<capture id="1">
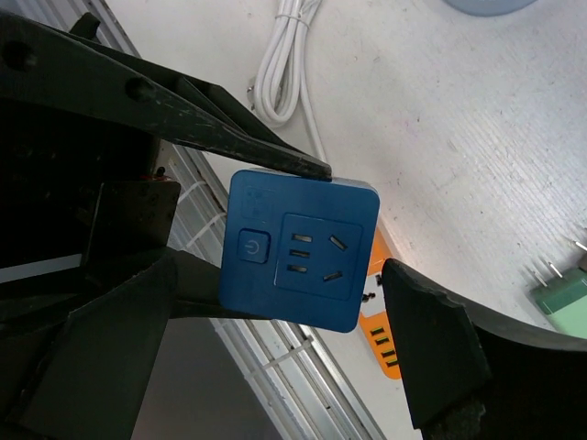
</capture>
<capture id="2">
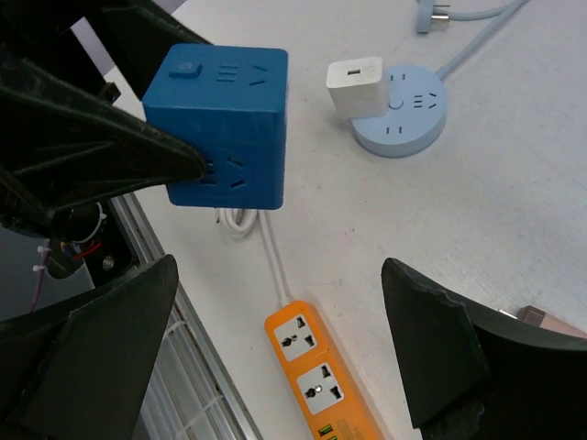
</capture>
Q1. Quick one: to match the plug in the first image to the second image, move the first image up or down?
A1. up

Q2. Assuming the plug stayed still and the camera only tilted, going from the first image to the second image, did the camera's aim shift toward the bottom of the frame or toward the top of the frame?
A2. toward the bottom of the frame

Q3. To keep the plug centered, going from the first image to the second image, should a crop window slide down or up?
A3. up

